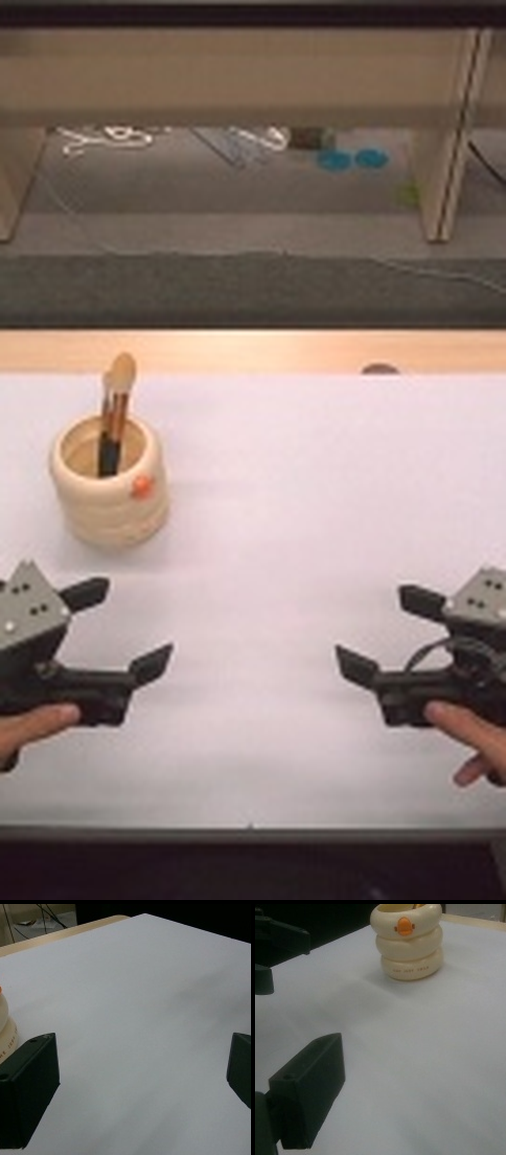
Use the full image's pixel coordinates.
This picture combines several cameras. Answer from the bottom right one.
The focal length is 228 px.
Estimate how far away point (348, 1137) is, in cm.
19.0
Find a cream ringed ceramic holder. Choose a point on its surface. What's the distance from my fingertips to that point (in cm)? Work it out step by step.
Where the fingertips would meet: pixel (426, 1042), depth ≈ 11.2 cm
Cream ringed ceramic holder: pixel (409, 940), depth ≈ 30.8 cm
Forward = object depth − fingertip depth = 30.8 − 11.2 = 19.6 cm
Right of the fingertips ≈ -0.8 cm
Down from the fingertips ≈ -12.8 cm
Distance = √(forward² + right² + down²) = √(19.6² + (-0.8)² + (-12.8)²) = 23.4 cm
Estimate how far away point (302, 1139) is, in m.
0.069
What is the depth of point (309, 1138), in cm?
7.0
